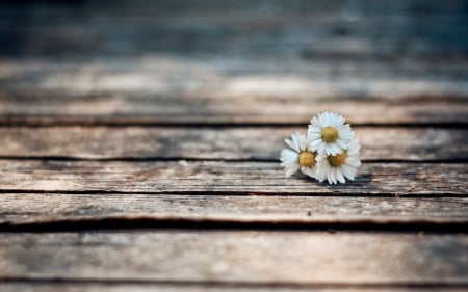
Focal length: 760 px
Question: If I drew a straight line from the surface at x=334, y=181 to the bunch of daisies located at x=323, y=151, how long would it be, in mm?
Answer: 16

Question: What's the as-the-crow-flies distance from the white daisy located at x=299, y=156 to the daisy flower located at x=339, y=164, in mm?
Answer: 22

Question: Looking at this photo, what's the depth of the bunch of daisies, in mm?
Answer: 391

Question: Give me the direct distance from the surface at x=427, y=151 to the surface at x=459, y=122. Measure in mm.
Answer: 46

